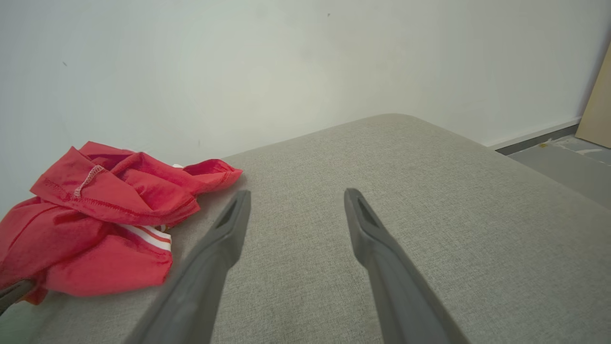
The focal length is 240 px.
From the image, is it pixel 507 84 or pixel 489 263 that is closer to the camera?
pixel 489 263

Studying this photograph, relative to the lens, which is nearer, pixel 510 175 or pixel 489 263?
pixel 489 263

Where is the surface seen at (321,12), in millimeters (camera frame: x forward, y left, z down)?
(505, -32, -392)

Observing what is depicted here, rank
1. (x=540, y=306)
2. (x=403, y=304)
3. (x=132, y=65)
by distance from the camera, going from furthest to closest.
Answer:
(x=132, y=65), (x=540, y=306), (x=403, y=304)

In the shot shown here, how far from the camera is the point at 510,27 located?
581mm

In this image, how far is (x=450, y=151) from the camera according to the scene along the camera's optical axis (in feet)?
1.049

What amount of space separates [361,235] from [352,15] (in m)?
0.602

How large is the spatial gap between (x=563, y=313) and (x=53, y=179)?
1.356 feet

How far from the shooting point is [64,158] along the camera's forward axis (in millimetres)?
217

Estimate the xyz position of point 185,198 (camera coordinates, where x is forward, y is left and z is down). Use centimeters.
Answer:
(25.1, 13.1, 0.8)

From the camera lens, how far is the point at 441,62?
1.959ft

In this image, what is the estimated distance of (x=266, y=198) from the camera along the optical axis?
293 mm

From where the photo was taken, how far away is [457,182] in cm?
25.9

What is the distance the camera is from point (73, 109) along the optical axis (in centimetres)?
50.2

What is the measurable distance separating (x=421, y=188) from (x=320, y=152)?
0.168 metres

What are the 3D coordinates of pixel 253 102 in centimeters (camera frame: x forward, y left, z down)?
(56.9, 13.0, -21.6)

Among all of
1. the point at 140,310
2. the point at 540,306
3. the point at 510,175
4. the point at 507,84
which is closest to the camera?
the point at 540,306

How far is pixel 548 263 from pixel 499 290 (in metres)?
0.046

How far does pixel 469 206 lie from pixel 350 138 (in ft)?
0.736

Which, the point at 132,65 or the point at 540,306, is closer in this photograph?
the point at 540,306

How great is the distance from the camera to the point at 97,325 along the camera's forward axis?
194 millimetres

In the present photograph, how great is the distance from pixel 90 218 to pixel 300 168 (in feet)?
0.781

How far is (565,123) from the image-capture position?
75.9 centimetres
